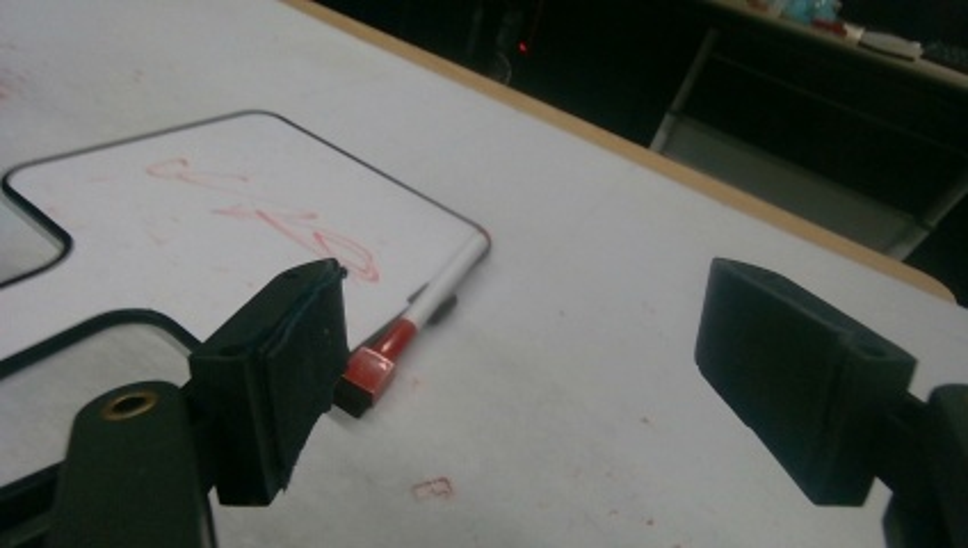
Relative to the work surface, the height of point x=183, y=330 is 0 centimeters.
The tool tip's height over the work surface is 10 centimeters.
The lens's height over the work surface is 17 centimeters.
